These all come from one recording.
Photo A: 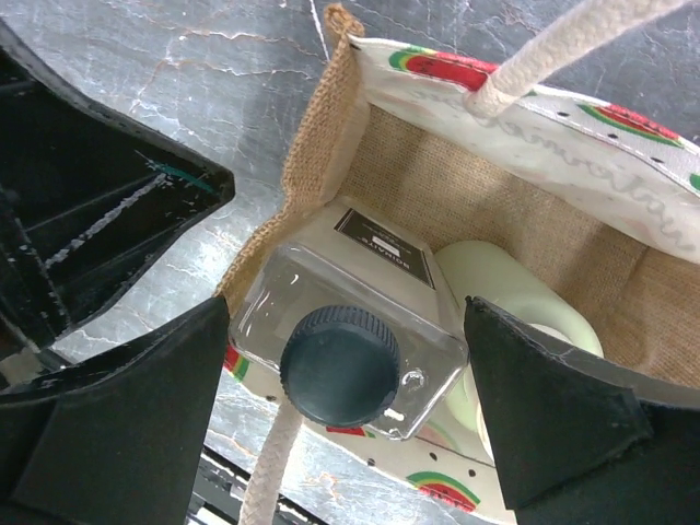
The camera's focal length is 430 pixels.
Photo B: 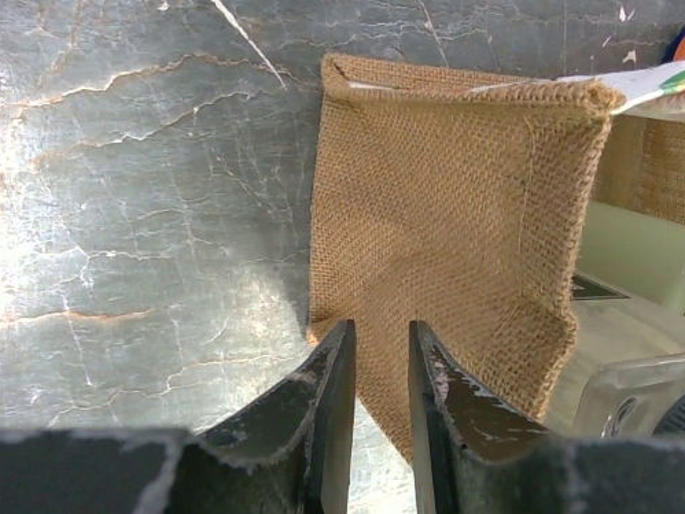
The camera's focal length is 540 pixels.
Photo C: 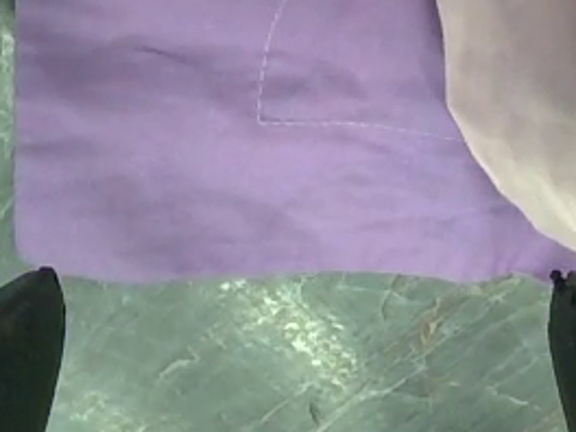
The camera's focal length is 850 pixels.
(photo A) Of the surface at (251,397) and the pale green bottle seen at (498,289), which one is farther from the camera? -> The surface at (251,397) is more distant.
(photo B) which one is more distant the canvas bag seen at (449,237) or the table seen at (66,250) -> The more distant is the table.
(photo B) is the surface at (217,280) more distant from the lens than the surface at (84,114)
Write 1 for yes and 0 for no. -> 1
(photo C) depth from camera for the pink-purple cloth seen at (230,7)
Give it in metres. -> It's about 0.167 metres away.
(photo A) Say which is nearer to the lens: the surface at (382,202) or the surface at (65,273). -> Should be the surface at (65,273).
